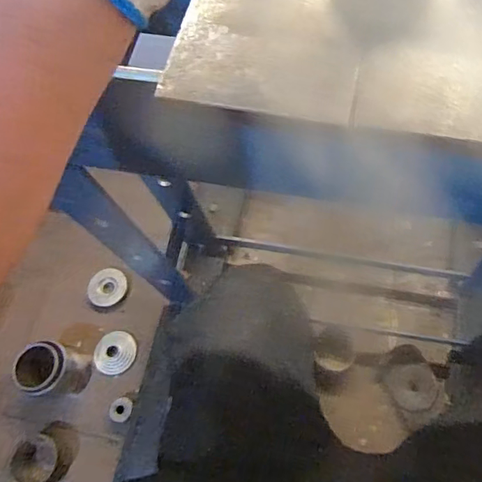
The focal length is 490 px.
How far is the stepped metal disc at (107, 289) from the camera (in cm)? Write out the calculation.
Endpoints: (107, 267), (107, 310)
Real span: about 8.3 cm
Span in pixels = 310 - 267 = 43 px
Depth = focal length * real span / span in pixels = 490 * 8.3 / 43 = 94.6 cm
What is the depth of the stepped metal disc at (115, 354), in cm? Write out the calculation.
Endpoints: (115, 331), (115, 376)
Real span: about 8.4 cm
Span in pixels = 376 - 331 = 45 px
Depth = focal length * real span / span in pixels = 490 * 8.4 / 45 = 91.5 cm
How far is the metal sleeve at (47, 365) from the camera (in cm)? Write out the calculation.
Endpoints: (12, 368), (92, 368)
Real span: about 13.5 cm
Span in pixels = 92 - 12 = 80 px
Depth = focal length * real span / span in pixels = 490 * 13.5 / 80 = 82.7 cm
